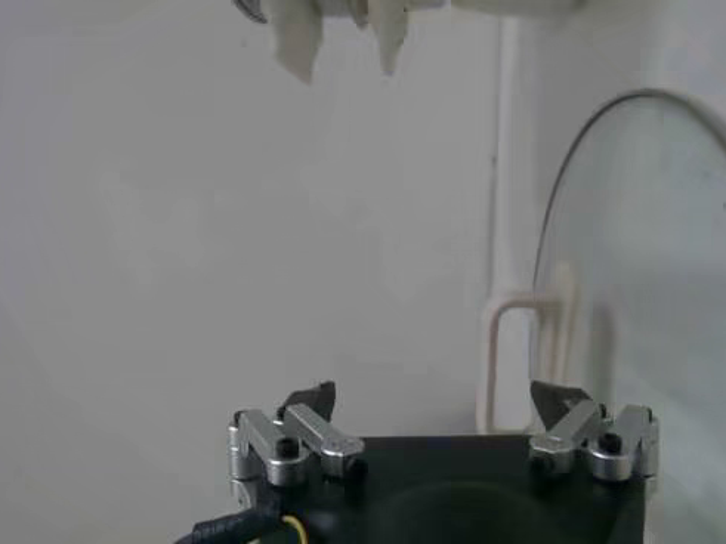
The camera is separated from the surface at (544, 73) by 0.394 m.
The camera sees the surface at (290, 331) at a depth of 0.670 m.
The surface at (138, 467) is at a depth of 0.722 m.
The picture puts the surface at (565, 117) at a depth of 0.341 m.
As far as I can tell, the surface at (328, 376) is 0.675 m from the camera.
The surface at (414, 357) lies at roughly 0.658 m from the camera.
